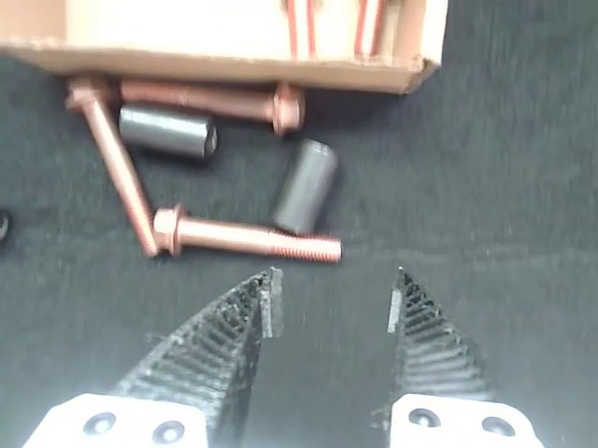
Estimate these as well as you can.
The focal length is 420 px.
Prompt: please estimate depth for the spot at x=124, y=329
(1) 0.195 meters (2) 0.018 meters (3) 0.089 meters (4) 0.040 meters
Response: 1

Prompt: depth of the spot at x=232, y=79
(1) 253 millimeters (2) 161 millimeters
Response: 2

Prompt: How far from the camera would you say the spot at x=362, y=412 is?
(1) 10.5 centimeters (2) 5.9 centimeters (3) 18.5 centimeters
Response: 3

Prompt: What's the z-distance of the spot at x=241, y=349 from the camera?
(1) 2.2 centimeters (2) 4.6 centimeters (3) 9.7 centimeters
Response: 3

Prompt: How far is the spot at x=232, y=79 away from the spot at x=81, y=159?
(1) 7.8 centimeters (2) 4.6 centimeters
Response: 1

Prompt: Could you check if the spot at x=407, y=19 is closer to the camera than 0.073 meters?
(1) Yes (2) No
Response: 2

